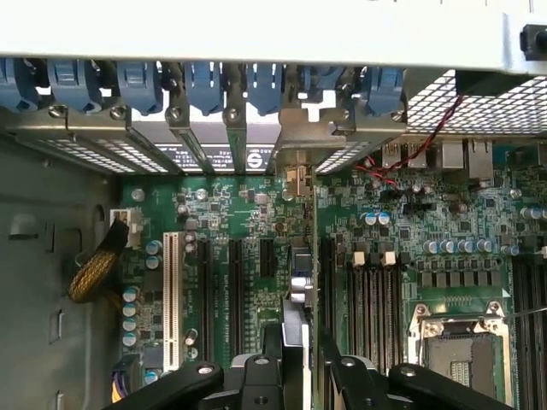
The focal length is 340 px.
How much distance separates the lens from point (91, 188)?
193mm

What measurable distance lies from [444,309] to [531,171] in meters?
0.123

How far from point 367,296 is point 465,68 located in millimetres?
174

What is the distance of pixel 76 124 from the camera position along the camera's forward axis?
0.378 ft

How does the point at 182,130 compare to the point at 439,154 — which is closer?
the point at 182,130

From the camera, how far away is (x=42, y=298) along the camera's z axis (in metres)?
0.147

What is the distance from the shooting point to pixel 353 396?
81 mm

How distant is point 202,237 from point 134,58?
0.514ft

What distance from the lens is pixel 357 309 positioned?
0.229 m

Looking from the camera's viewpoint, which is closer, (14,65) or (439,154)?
(14,65)

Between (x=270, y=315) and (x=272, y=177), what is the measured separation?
94 mm

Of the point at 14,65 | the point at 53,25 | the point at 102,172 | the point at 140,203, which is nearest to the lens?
the point at 53,25

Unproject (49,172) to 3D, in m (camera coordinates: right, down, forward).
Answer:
(-0.102, -0.016, 0.151)

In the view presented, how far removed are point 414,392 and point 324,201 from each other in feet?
0.511

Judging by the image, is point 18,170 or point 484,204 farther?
point 484,204

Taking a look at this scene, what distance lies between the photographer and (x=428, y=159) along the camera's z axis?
0.743 feet

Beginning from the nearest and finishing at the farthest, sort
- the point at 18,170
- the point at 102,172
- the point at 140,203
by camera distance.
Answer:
the point at 18,170, the point at 102,172, the point at 140,203

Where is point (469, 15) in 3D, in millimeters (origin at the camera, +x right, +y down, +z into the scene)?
(51, -50, 85)

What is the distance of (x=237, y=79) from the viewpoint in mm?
116

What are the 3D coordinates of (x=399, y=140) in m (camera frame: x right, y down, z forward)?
(0.081, -0.044, 0.213)

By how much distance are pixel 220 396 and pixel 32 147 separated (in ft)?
0.393

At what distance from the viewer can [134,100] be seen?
0.355 feet

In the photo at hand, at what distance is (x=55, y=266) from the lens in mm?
157
